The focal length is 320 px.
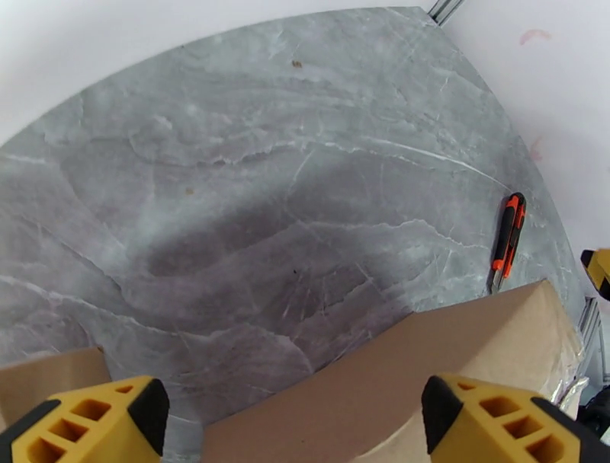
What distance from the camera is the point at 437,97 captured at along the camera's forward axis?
39.5 centimetres

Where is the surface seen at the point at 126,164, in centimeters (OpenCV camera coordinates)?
(-15.7, -6.8, 25.8)

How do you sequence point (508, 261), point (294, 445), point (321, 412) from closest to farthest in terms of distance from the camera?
point (294, 445), point (321, 412), point (508, 261)

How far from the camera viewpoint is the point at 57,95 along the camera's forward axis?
0.234 meters

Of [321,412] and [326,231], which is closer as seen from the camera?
[321,412]

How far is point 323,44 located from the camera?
35.5 cm

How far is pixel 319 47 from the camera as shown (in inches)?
13.83

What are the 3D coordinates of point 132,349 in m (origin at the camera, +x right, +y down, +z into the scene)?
(-0.137, 0.093, 0.227)

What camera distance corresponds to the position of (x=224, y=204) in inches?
10.89

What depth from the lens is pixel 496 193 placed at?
0.387 meters

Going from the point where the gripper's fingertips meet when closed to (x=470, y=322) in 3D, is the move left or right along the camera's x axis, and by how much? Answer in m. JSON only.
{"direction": "right", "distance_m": 0.107}

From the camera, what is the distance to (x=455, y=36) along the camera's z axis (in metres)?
0.502

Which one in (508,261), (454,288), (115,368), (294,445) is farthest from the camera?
(508,261)

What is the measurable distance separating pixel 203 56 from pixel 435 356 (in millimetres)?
356

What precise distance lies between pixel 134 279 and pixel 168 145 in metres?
0.125

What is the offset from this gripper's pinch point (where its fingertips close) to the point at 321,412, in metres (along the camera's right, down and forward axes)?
(0.011, 0.052, 0.075)

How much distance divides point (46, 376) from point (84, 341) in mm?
110

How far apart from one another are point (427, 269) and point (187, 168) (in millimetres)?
261

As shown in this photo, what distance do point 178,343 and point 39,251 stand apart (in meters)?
0.159

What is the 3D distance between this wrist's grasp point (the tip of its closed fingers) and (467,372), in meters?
0.085

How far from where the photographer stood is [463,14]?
0.454m

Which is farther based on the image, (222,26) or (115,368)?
(222,26)

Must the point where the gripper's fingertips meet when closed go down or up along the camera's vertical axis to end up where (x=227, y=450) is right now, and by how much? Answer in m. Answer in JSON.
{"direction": "down", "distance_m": 0.082}

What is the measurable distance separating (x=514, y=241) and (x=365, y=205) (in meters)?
0.234

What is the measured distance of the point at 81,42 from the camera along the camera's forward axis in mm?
200

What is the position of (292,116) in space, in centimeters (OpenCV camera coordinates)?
(-0.5, -12.6, 31.6)
